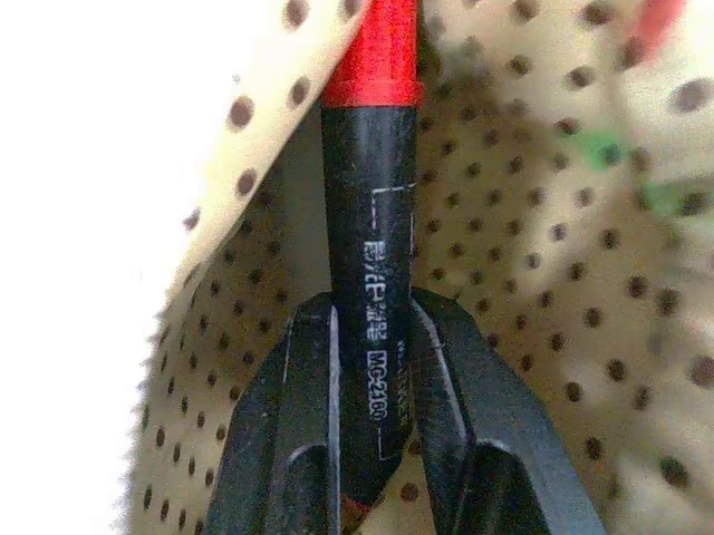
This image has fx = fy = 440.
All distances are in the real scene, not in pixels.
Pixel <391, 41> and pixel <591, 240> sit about 0.06 meters from each other.
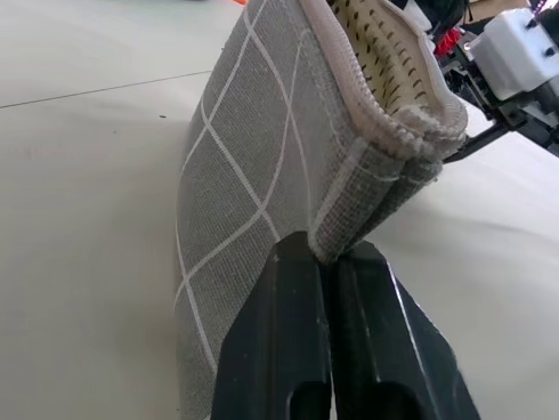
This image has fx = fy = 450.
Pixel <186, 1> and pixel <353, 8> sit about 0.48 meters from each other.
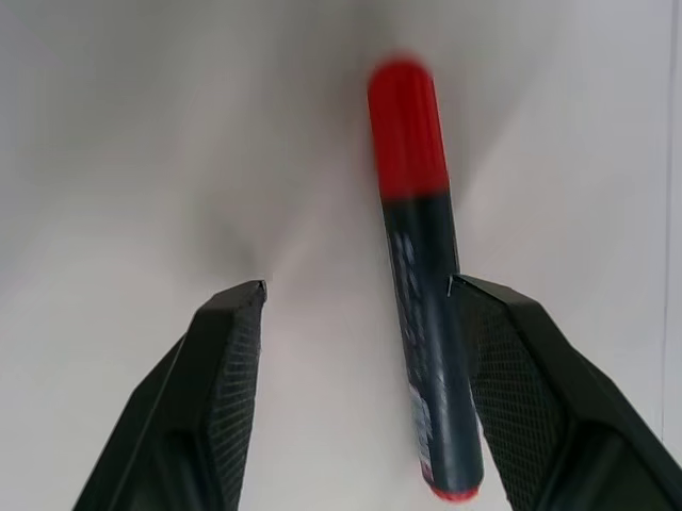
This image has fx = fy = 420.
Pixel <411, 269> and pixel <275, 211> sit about 0.04 meters from each other.
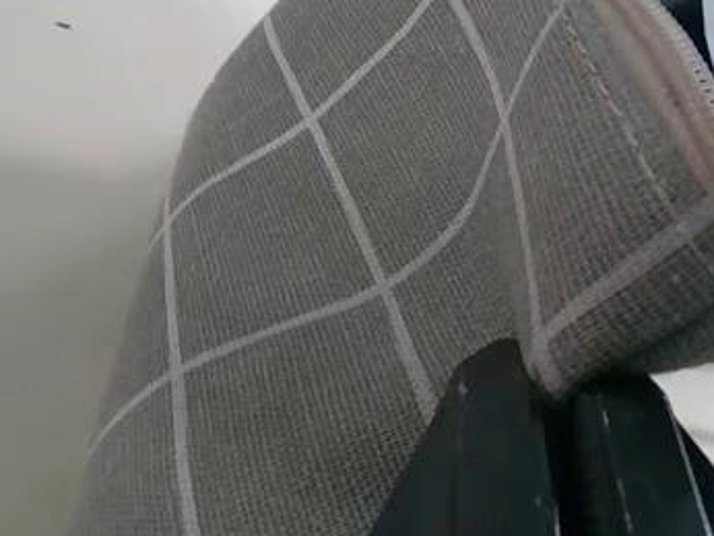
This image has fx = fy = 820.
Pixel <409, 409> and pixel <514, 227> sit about 0.03 meters from each other.
